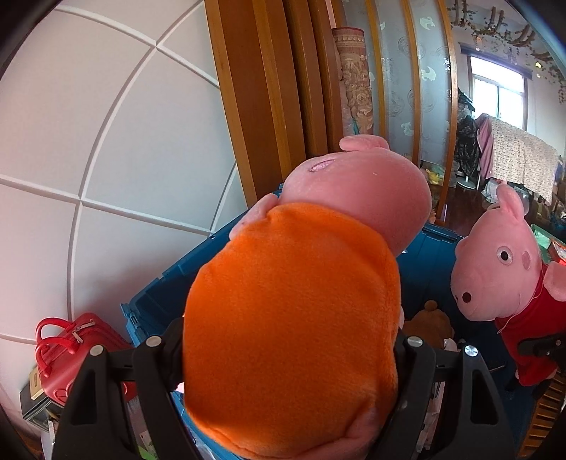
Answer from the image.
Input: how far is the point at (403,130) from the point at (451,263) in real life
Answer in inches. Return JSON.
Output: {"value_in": 43.0}
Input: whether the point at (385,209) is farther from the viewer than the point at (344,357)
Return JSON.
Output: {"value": true}
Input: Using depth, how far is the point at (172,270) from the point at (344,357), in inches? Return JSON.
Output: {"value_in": 13.0}
